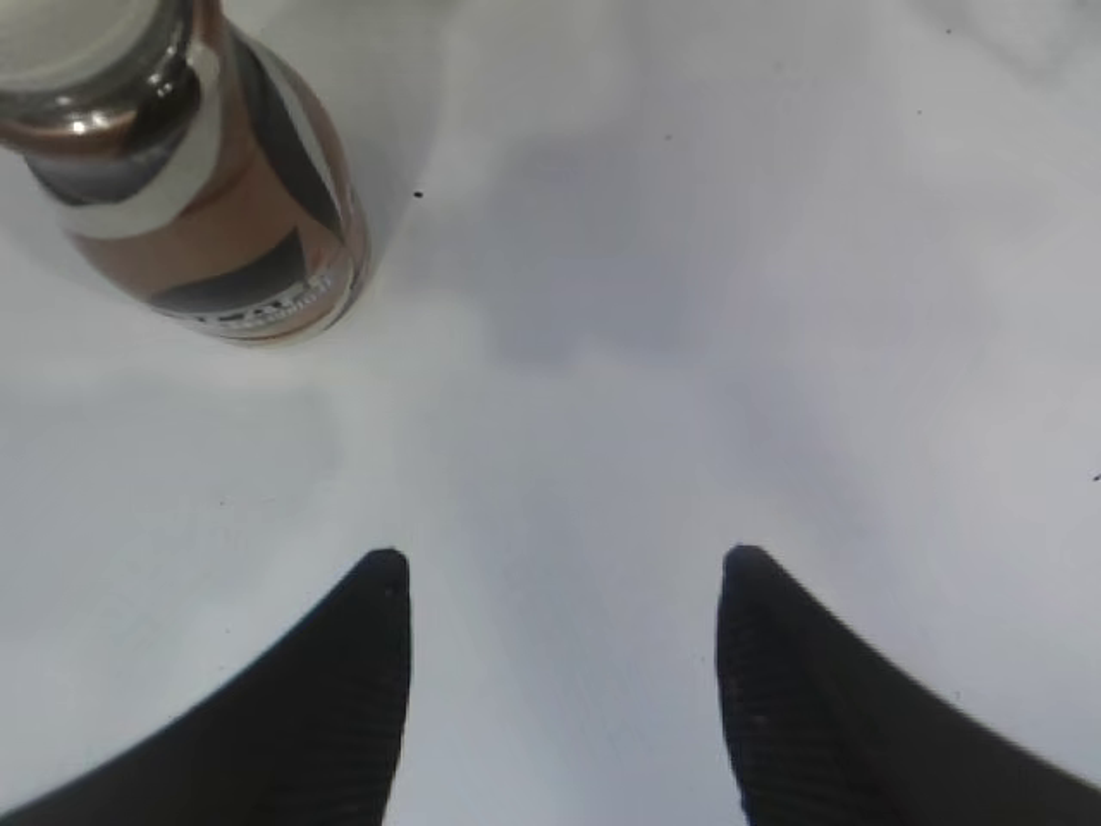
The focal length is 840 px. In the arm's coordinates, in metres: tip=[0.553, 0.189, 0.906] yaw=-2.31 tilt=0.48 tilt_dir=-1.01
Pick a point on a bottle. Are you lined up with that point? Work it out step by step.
Bottle: pixel (184, 155)
Where the gripper would land: (498, 532)
Error right in the image ≈ -0.056 m
Error up in the image ≈ 0.065 m
Image right, in the arm's axes = (cos(yaw), sin(yaw)) = (cos(-2.31), sin(-2.31)) = (-0.674, -0.739)
Image up, in the arm's axes = (-sin(yaw), cos(yaw)) = (0.739, -0.674)
Move = error right · image right + error up · image up = -0.056 · (-0.674, -0.739) + 0.065 · (0.739, -0.674) = (0.086, -0.002) m
Goal = tip + move = (0.553, 0.189) + (0.086, -0.002) = (0.639, 0.187) m
Distance to move = √(0.086² + (-0.002)²) = 0.086 m
Lined up (within 0.02 m)? 0.086 ≥ 0.02, so no
